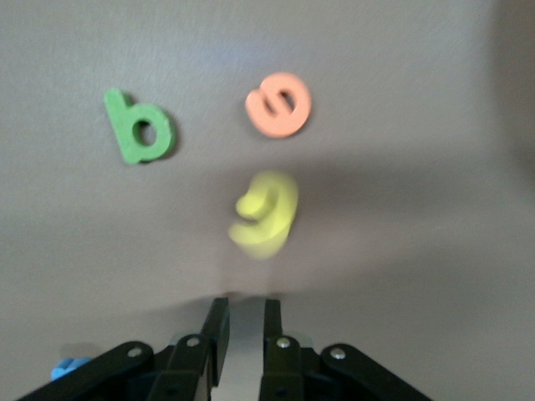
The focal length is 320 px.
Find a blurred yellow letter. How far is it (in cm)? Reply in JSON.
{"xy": [266, 213], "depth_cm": 15.2}
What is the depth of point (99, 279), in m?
0.163
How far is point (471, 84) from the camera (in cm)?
14.2
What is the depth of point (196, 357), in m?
0.110
